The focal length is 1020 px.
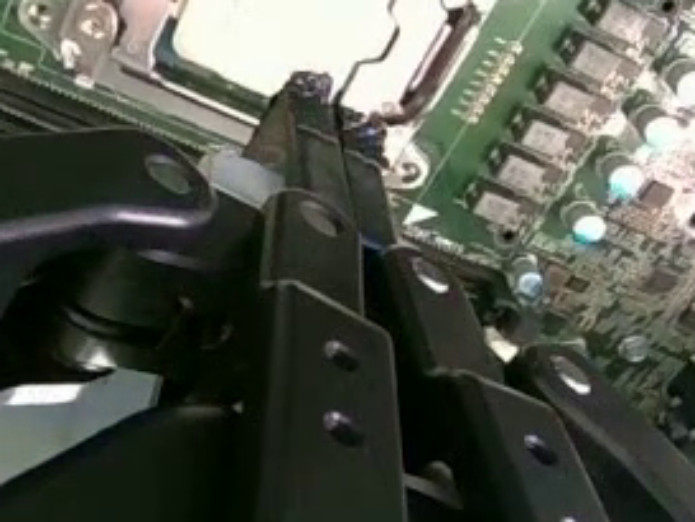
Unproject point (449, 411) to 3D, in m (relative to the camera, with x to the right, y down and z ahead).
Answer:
(0.009, 0.014, 0.099)

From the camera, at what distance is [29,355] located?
0.340 feet

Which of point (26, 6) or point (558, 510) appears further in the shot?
point (26, 6)

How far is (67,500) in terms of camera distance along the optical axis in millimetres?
72

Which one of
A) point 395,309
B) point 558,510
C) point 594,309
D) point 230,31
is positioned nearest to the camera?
point 558,510

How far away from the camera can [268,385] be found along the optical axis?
8.5 cm

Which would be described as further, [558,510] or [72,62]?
[72,62]

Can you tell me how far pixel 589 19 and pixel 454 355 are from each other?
14.0cm

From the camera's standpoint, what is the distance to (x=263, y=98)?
0.747 feet

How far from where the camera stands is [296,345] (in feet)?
0.298

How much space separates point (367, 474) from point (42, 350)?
42 millimetres

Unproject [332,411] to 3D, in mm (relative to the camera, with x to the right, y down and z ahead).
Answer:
(-1, 12, 85)

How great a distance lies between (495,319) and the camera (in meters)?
0.256

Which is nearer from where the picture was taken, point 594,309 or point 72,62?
point 72,62

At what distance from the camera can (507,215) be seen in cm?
24.9

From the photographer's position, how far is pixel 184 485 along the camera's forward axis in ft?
0.260

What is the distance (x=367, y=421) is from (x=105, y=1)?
0.153 metres

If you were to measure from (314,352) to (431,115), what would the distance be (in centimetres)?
15.6

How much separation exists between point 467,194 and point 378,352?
158mm

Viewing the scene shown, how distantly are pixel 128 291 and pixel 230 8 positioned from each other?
12.1 centimetres

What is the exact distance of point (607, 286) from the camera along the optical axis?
10.65 inches

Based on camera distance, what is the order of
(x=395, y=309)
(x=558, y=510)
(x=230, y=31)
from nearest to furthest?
1. (x=558, y=510)
2. (x=395, y=309)
3. (x=230, y=31)

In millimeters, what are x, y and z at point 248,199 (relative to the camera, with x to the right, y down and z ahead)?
(-12, -7, 121)
